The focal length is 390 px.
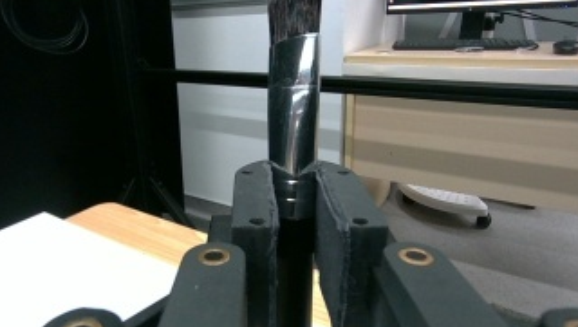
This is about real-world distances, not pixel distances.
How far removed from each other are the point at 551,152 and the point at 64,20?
1567 mm

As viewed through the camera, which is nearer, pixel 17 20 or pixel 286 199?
pixel 286 199

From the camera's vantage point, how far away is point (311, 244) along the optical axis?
0.087 meters

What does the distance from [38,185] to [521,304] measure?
5.467 feet

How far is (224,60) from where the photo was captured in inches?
58.68

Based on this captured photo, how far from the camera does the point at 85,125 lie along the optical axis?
4.663 feet

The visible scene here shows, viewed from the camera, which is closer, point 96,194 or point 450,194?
point 96,194

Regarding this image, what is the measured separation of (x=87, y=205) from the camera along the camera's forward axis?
1.481 m

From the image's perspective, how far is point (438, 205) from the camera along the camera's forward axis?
5.677 feet

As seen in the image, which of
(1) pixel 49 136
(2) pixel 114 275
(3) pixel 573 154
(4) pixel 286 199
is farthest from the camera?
(1) pixel 49 136

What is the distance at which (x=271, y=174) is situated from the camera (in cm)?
8.8

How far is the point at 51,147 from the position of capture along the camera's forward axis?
133.3 cm

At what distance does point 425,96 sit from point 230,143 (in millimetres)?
934

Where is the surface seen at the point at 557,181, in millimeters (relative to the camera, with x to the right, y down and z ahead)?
(741, 51, 1141)

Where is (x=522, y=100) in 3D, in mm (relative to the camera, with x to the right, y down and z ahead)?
(477, -129, 841)

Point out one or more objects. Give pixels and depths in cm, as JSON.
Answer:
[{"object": "makeup brush", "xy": [293, 91], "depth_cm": 8.4}]

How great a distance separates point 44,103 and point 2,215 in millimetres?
401

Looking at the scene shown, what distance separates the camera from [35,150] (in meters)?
1.290
